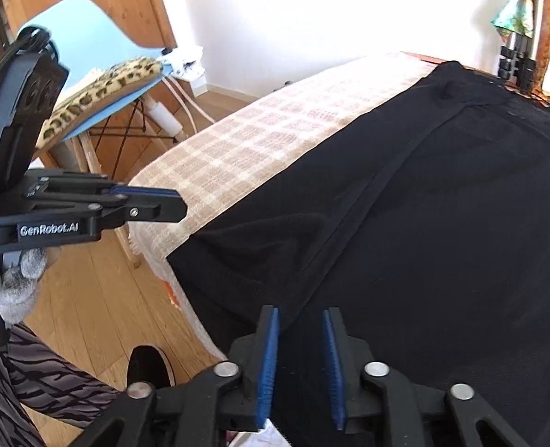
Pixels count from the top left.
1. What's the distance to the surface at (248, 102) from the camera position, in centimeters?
approximately 124.6 cm
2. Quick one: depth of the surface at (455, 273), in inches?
approximately 5.5 in
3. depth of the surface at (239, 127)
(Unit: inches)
approximately 13.4 in
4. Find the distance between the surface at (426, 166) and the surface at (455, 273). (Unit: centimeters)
approximately 10.3 cm
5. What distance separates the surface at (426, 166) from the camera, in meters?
approximately 0.208 m
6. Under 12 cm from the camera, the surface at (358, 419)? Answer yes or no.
yes
